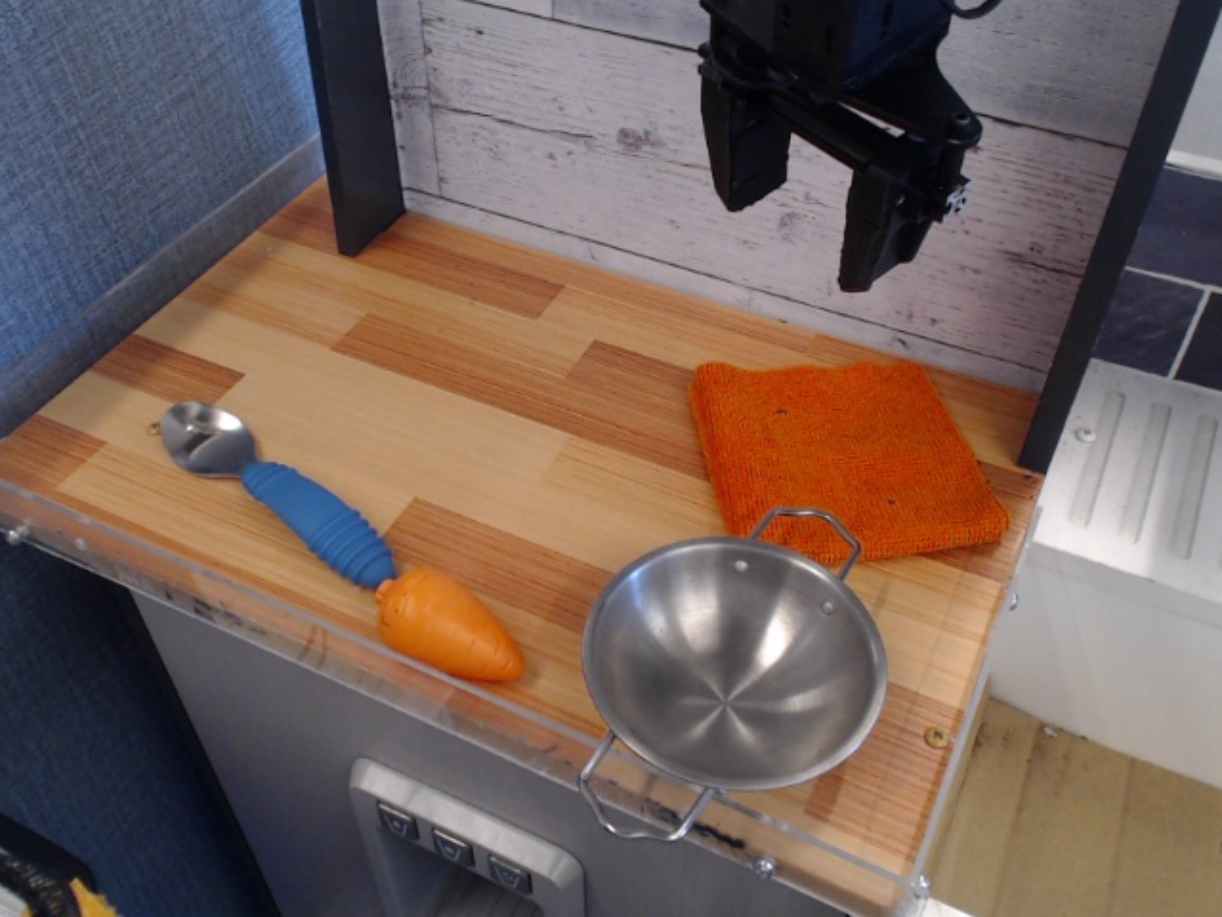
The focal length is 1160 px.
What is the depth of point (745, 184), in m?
0.384
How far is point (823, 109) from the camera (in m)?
0.341
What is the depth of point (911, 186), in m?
0.321
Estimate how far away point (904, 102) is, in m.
0.311
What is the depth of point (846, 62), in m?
0.311
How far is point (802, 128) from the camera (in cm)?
34.7
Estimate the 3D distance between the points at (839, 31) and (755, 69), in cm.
5.5
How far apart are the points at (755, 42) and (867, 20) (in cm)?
4.0
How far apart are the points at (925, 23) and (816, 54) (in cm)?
3.4
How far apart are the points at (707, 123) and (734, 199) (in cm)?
2.8
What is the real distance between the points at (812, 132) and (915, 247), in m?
0.048
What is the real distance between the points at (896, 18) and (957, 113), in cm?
3.2
